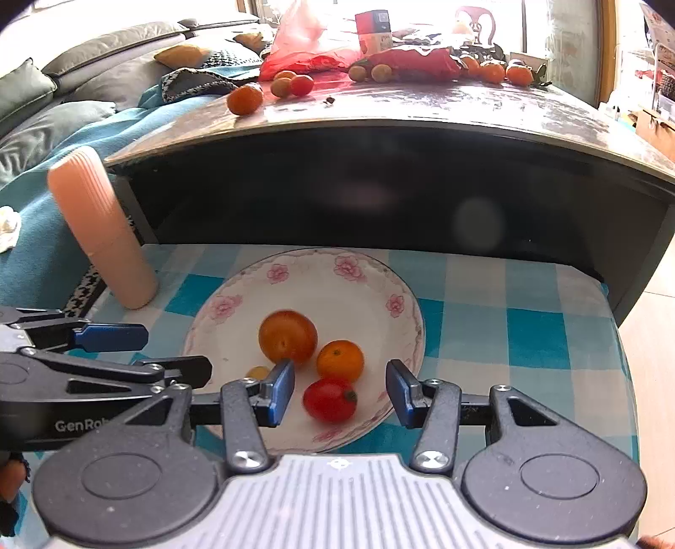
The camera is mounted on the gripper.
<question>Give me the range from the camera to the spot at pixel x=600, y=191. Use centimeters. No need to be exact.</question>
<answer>It's about 19 centimeters away.</answer>
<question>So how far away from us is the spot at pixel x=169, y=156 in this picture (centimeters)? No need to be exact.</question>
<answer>Close to 27 centimeters.</answer>
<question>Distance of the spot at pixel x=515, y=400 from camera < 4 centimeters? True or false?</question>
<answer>False.</answer>
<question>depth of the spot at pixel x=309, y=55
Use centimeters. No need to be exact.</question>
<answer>Roughly 53 centimeters from the viewpoint.</answer>
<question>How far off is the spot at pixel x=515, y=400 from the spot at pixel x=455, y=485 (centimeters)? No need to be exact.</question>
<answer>Around 4 centimeters.</answer>
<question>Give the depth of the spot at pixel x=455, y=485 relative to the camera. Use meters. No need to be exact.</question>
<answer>It's about 0.05 meters away.</answer>
